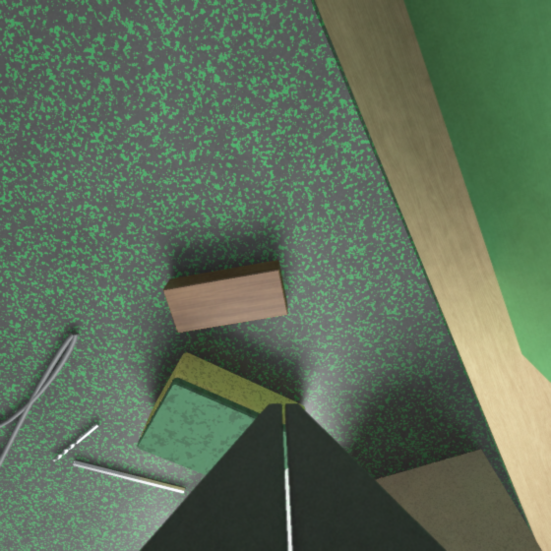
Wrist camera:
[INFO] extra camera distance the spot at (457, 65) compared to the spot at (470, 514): 60 centimeters
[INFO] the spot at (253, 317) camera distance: 21 centimeters
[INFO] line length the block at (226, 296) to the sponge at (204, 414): 7 centimeters
